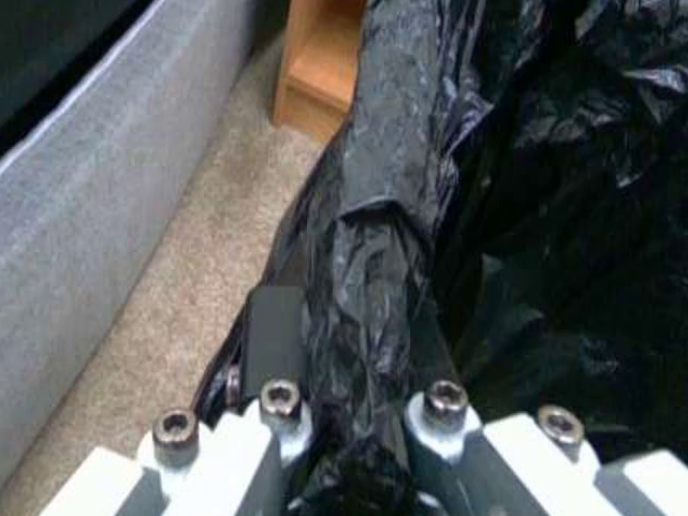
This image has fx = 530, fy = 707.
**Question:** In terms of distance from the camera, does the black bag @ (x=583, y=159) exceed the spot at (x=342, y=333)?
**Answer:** Yes.

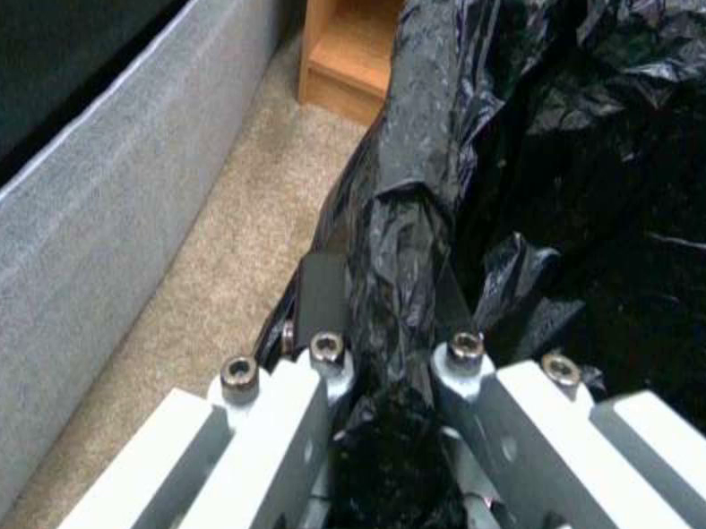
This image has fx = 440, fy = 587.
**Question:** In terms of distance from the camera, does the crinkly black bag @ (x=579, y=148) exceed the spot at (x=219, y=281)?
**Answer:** No.

